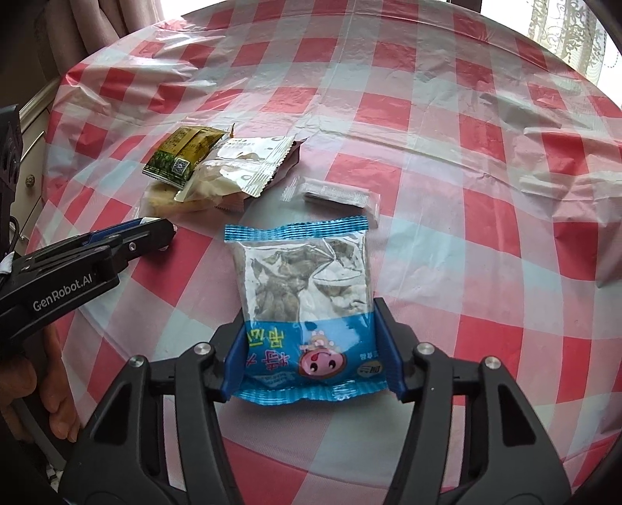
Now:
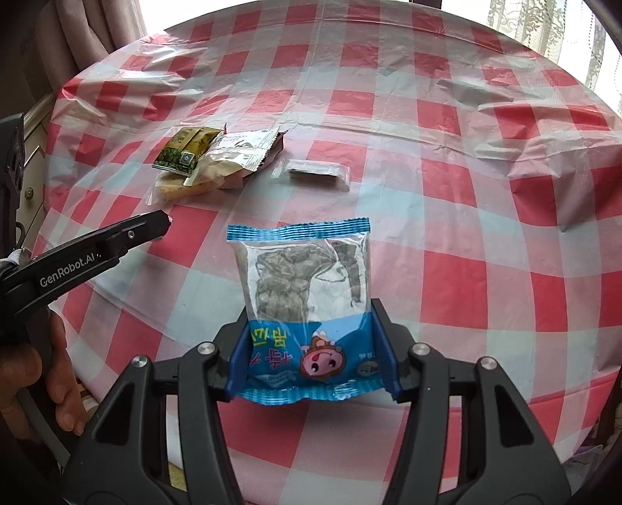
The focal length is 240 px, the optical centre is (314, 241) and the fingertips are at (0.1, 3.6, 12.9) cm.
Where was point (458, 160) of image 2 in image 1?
[502, 193]
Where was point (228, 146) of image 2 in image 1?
[228, 156]
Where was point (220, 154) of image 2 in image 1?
[217, 167]
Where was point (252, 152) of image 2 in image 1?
[257, 168]
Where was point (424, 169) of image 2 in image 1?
[466, 203]
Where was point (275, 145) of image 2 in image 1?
[289, 157]
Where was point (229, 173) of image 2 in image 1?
[226, 193]
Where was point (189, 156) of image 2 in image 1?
[183, 164]
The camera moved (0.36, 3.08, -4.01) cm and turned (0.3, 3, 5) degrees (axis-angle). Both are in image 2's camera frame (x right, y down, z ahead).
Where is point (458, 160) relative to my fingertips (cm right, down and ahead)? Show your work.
Same point in image 1: (502, 193)
Lens distortion: too large to triangulate
Estimated depth ≈ 21.4 cm
Right of the camera ≈ 15.5 cm
Down from the camera ≈ -8.8 cm
Offset = (right, down, depth) − fingertips = (15.5, -8.8, 21.4) − (0.1, 3.6, 12.9) = (15.4, -12.4, 8.5) cm
Would closing now pinch that exact spot? no
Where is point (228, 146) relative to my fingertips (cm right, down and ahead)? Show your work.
Same point in image 1: (228, 156)
Lens distortion: too large to triangulate
Estimated depth ≈ 18.9 cm
Right of the camera ≈ -7.5 cm
Down from the camera ≈ -8.4 cm
Offset = (right, down, depth) − fingertips = (-7.5, -8.4, 18.9) − (0.1, 3.6, 12.9) = (-7.6, -12.0, 6.0) cm
Would closing now pinch that exact spot? no
